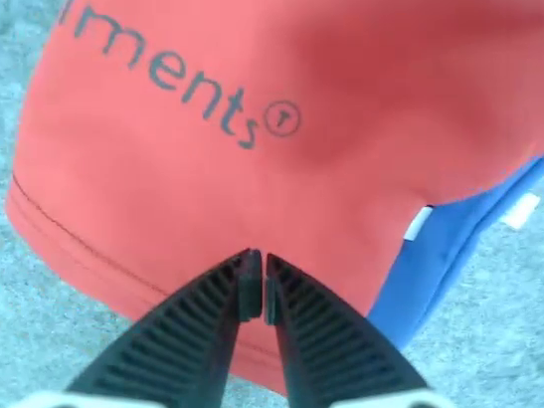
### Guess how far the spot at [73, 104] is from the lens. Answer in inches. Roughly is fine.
About 6 inches.

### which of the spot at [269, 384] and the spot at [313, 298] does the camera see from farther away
The spot at [269, 384].

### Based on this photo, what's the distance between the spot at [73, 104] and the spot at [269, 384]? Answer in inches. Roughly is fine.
About 5 inches.

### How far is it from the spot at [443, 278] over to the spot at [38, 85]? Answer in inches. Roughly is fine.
About 6 inches.

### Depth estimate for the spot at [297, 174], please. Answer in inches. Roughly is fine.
About 6 inches.

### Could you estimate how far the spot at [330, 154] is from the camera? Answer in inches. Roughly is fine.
About 6 inches.

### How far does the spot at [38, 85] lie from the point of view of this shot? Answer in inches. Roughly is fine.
About 6 inches.

